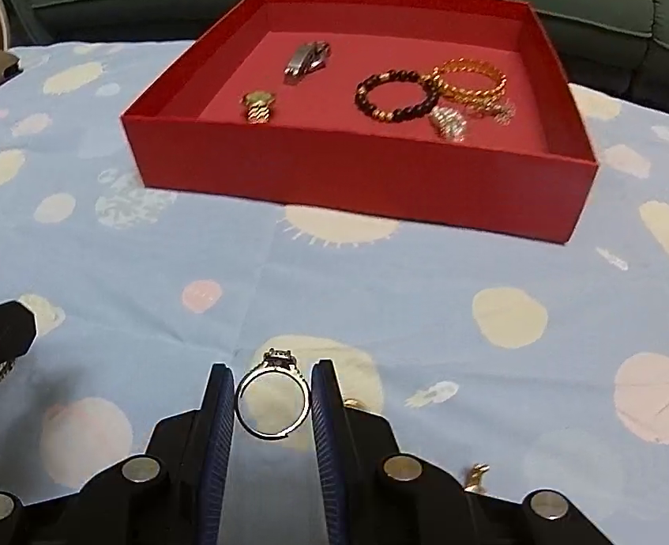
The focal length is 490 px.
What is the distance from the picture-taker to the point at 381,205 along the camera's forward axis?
0.238m

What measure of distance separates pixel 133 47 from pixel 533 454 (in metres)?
0.469

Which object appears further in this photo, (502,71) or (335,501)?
(502,71)

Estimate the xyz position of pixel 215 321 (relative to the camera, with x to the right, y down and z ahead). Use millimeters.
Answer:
(-51, 21, 206)

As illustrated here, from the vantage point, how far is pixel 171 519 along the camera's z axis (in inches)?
2.75

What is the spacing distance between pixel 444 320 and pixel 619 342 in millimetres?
85

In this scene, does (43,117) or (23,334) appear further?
(43,117)

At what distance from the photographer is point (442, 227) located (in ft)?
0.787

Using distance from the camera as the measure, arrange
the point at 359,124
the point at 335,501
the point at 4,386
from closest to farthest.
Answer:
the point at 335,501 → the point at 4,386 → the point at 359,124

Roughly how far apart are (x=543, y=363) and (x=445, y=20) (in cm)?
30.9

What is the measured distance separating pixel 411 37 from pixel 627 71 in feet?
2.137

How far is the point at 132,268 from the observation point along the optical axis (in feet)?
0.741

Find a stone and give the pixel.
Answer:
(279, 357)

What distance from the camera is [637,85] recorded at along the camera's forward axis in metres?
0.776

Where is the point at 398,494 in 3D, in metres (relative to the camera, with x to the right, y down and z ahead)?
(0.012, 0.037, 0.076)

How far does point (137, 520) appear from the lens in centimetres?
6.7

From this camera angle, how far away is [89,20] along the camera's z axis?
3.046ft

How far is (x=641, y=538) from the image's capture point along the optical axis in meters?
0.135
